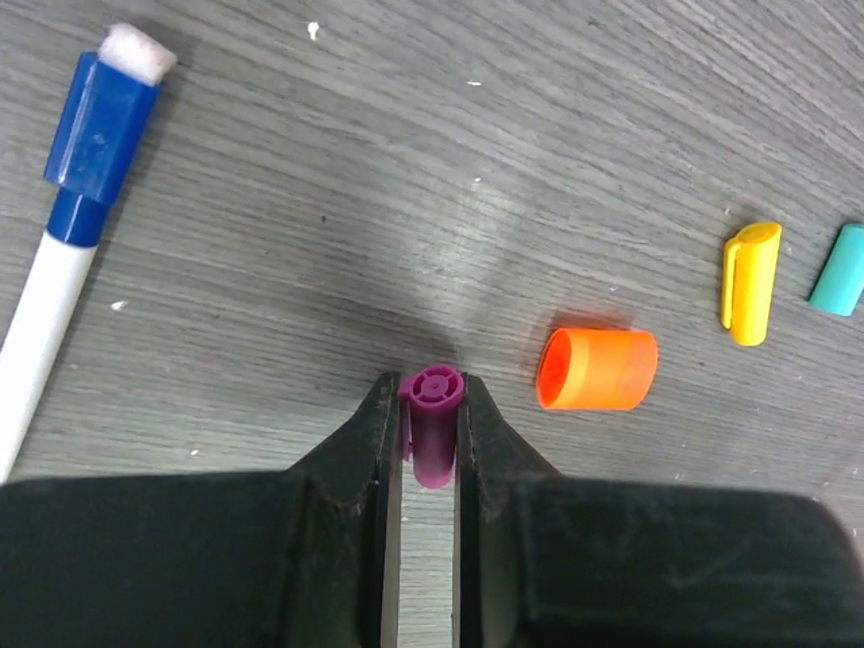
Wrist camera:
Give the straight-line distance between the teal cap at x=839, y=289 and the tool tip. 0.15 m
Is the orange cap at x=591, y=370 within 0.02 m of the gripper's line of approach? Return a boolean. false
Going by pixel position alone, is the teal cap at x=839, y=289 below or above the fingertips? above
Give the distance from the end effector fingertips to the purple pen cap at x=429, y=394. 0.03 m
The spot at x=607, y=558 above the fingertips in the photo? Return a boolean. false
